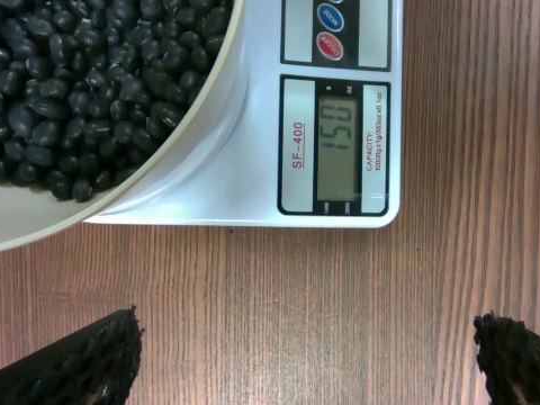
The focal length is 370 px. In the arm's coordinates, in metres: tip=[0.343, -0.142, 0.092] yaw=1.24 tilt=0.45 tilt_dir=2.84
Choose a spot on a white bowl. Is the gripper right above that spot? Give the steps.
White bowl: at (92, 191)
Going straight down, the gripper lands at: (318, 263)
Gap right in the picture ~ -0.090 m
Gap up in the picture ~ 0.037 m
Picture right, in the arm's axes = (cos(yaw), sin(yaw)) = (cos(1.24), sin(1.24)) = (0.325, 0.946)
Picture up, in the arm's axes = (-sin(yaw), cos(yaw)) = (-0.946, 0.325)
Move = gap right * picture right + gap up * picture up = -0.090 * (0.325, 0.946) + 0.037 * (-0.946, 0.325) = (-0.064, -0.073) m
New position = tip + move = (0.343, -0.142) + (-0.064, -0.073) = (0.279, -0.215) m
Length of the move = sqrt((-0.064)**2 + (-0.073)**2) = 0.097 m
Lined up (within 0.02 m)? 0.097 >= 0.02, so no
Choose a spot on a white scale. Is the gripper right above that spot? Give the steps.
White scale: at (239, 136)
Going straight down, the gripper lands at: (318, 263)
Gap right in the picture ~ -0.038 m
Gap up in the picture ~ 0.064 m
Picture right, in the arm's axes = (cos(yaw), sin(yaw)) = (cos(1.24), sin(1.24)) = (0.325, 0.946)
Picture up, in the arm's axes = (-sin(yaw), cos(yaw)) = (-0.946, 0.325)
Move = gap right * picture right + gap up * picture up = -0.038 * (0.325, 0.946) + 0.064 * (-0.946, 0.325) = (-0.073, -0.015) m
New position = tip + move = (0.343, -0.142) + (-0.073, -0.015) = (0.270, -0.157) m
Length of the move = sqrt((-0.073)**2 + (-0.015)**2) = 0.075 m
Lined up (within 0.02 m)? 0.075 >= 0.02, so no
